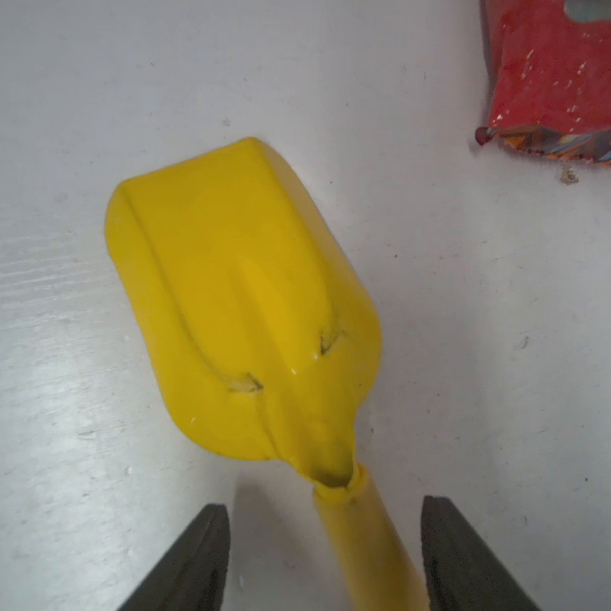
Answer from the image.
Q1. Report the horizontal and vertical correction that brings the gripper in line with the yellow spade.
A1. left by 1.3cm and up by 5.2cm

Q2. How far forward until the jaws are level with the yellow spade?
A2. about 1.6cm

